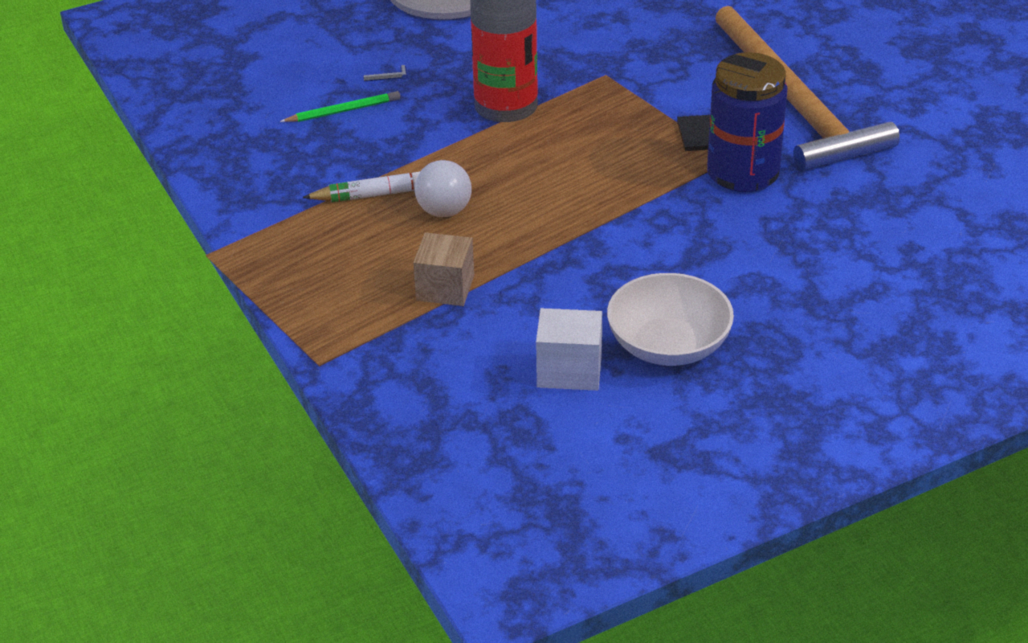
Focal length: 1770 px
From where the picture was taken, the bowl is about 1.7 metres away.
